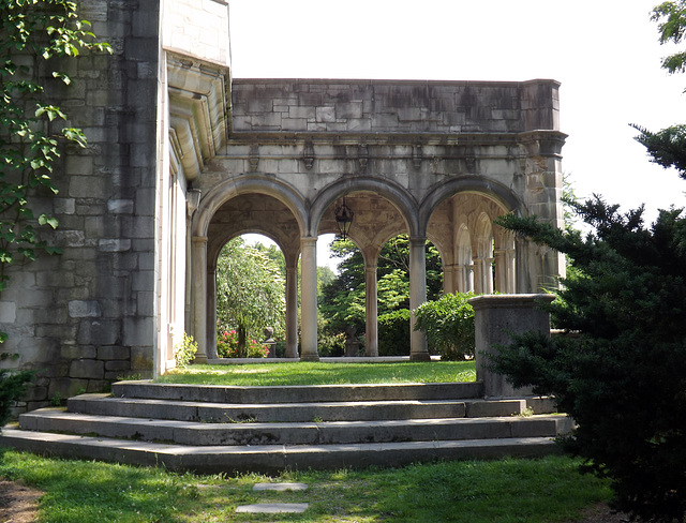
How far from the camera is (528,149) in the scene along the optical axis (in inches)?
539

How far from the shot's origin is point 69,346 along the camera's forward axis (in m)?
8.01

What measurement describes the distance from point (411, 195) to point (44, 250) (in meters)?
7.32

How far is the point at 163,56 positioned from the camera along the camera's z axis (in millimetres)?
8742

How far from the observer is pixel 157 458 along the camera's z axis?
5602mm

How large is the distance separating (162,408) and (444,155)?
28.2 feet

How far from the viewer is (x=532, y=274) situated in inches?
532

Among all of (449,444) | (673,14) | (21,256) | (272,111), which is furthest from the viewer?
(272,111)

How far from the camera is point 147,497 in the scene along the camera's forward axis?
183 inches

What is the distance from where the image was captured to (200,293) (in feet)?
42.9

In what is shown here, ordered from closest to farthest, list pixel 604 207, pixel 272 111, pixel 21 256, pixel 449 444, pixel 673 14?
1. pixel 604 207
2. pixel 449 444
3. pixel 21 256
4. pixel 673 14
5. pixel 272 111

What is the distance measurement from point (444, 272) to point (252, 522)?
1450cm

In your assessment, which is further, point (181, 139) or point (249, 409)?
point (181, 139)

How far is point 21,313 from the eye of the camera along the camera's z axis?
798cm

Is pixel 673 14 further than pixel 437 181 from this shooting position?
No

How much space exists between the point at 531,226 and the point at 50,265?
5.93 meters

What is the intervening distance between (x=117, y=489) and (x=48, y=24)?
227 inches

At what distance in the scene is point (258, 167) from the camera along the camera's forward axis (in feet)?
43.7

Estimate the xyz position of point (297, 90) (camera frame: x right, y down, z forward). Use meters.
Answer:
(-0.87, -3.28, 13.41)

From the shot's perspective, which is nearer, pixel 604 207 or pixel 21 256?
pixel 604 207

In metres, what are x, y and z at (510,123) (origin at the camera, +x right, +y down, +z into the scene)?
(3.30, -2.71, 13.78)

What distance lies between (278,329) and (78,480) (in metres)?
25.5

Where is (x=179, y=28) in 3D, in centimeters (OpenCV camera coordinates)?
(-213, -303, 910)
